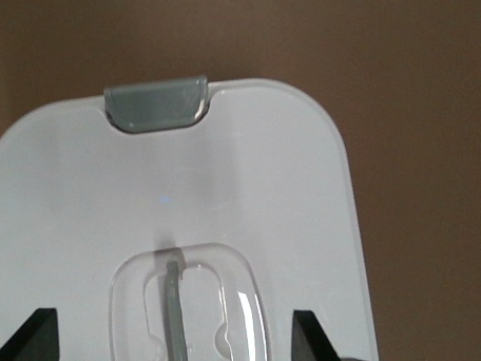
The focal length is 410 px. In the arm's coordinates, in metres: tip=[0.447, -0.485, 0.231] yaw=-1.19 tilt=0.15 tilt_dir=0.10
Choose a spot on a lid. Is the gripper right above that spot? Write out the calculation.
Lid: pixel (174, 243)
Going straight down, the gripper lands at: (178, 286)
Offset right in the picture: about -0.002 m
Offset up in the picture: about 0.028 m
Picture right, in the arm's axes = (cos(yaw), sin(yaw)) = (cos(-1.19), sin(-1.19)) = (0.372, -0.928)
Picture up, in the arm's axes = (-sin(yaw), cos(yaw)) = (0.928, 0.372)
Move = offset right * picture right + offset up * picture up = -0.002 * (0.372, -0.928) + 0.028 * (0.928, 0.372) = (0.025, 0.012) m
Goal = tip + move = (0.447, -0.485) + (0.025, 0.012) = (0.472, -0.473) m
Distance to move = sqrt(0.025^2 + 0.012^2) = 0.028 m
Lined up (within 0.02 m)? 0.028 >= 0.02, so no
